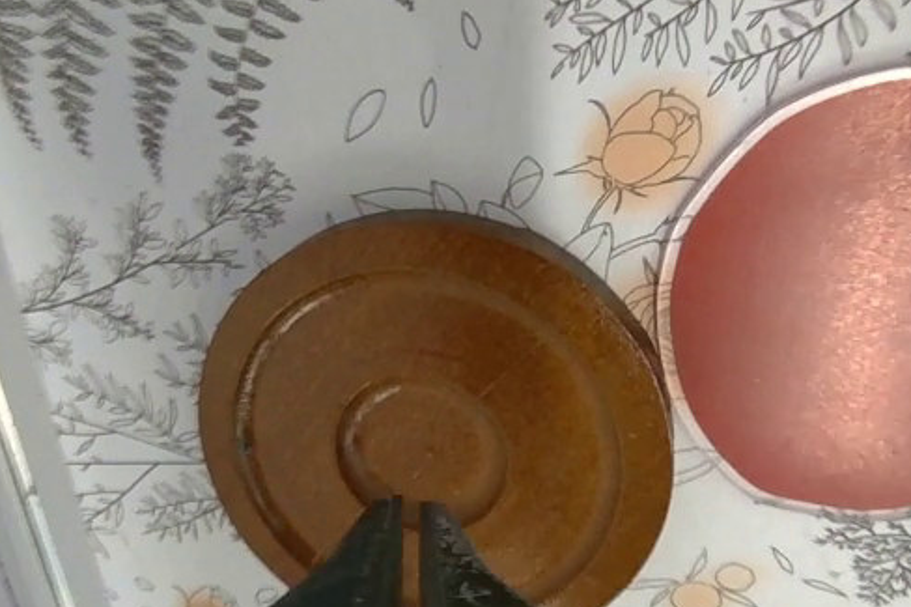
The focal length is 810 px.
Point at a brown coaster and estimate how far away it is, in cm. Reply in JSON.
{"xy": [430, 370], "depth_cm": 17.4}
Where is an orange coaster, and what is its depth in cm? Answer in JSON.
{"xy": [891, 307], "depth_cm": 15.3}
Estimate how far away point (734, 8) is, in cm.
13.8
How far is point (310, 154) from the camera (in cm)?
16.7
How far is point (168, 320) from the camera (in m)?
0.194
